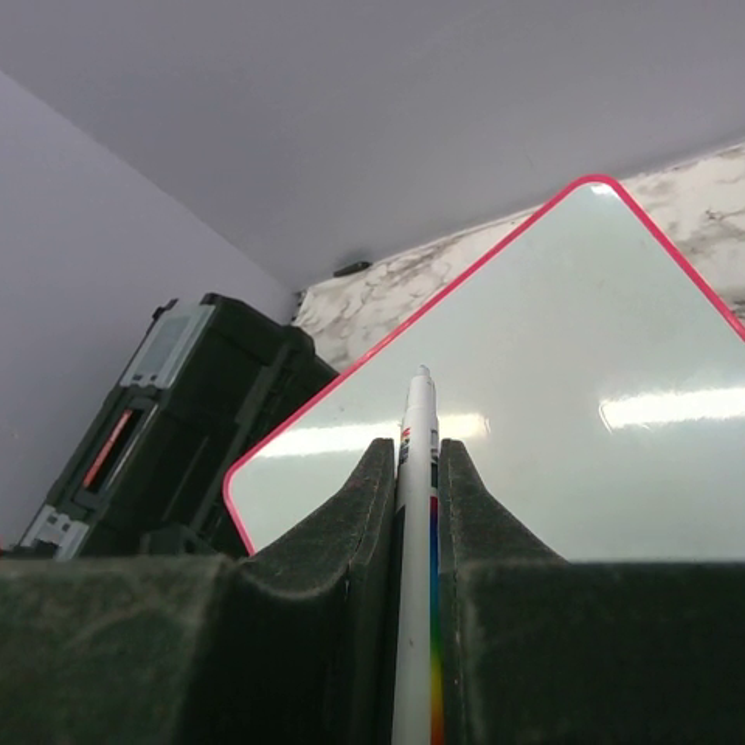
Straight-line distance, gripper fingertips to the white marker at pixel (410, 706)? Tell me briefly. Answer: Straight-line range from the fingertips to the white marker at pixel (410, 706): 7.0 centimeters.
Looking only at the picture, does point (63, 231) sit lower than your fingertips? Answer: No.
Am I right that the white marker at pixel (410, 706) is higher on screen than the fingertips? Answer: No.
